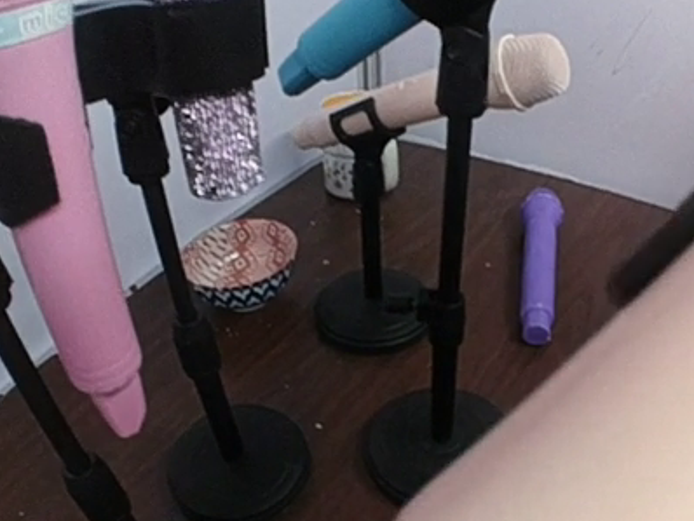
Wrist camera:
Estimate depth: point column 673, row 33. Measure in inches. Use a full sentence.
The depth of point column 673, row 33 is 24.9 in.
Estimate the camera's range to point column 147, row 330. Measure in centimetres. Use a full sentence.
The z-distance from the camera to point column 147, row 330 is 56.8 cm.
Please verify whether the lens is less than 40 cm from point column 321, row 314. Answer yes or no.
No
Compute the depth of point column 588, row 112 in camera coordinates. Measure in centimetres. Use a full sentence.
In camera coordinates, point column 588, row 112 has a depth of 76.3 cm.
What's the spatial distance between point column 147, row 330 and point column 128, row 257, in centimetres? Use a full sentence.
From point column 147, row 330 to point column 128, row 257 it is 12.3 cm.
